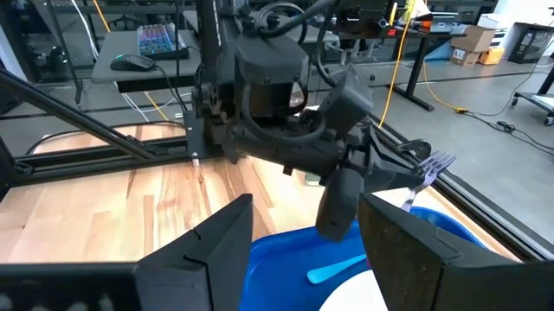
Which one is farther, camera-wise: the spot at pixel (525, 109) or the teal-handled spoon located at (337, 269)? The spot at pixel (525, 109).
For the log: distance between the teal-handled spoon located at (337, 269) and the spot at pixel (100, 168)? Approximately 44 cm.
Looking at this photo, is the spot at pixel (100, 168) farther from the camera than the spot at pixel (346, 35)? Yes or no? No.
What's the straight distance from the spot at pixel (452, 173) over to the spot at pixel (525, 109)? Approximately 200 cm.
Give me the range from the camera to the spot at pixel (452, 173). Approximately 210 cm.
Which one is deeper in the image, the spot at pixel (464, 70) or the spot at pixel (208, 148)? The spot at pixel (464, 70).
